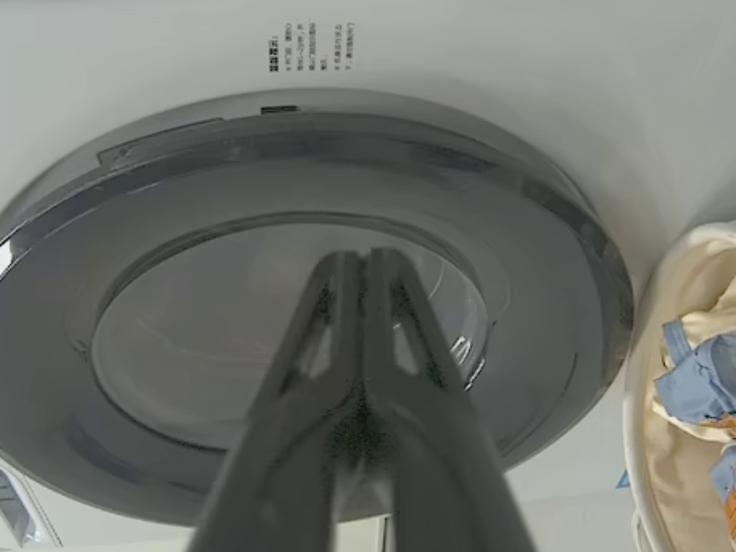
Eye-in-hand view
Query: distance camera the spot at column 211, row 380
Answer in inches.
Result: About 25.0 inches
Query: Tell me the distance from the viewpoint to the spot at column 197, row 195. Answer in inches.
Result: About 17.5 inches
Query: Checking: how far is the spot at column 707, row 15 from my camera right now, in inches?
Result: About 17.0 inches
Query: Give me the range from the camera to the spot at column 44, row 182. Answer in inches.
Result: About 17.7 inches
Query: which is nearer, the spot at column 638, row 411 or the spot at column 617, row 61
Result: The spot at column 617, row 61
